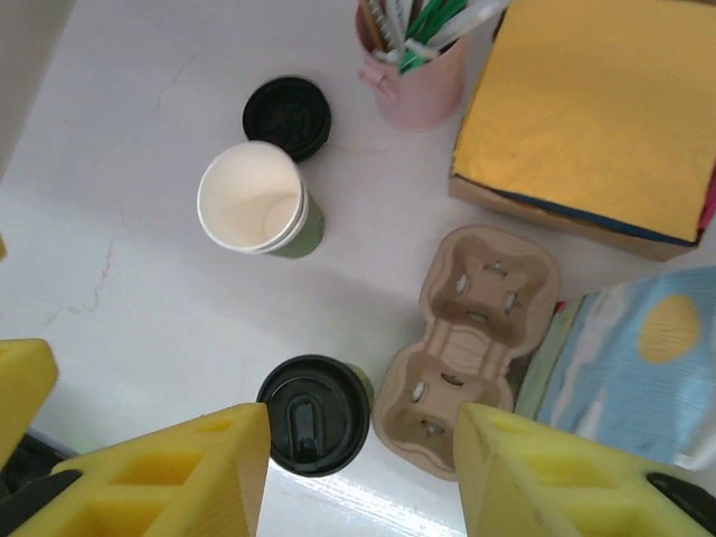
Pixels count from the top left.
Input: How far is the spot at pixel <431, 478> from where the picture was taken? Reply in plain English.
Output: Approximately 407 millimetres.
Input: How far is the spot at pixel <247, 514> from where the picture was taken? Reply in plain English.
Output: Approximately 79 millimetres.
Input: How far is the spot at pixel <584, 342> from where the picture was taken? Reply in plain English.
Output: Approximately 247 millimetres.
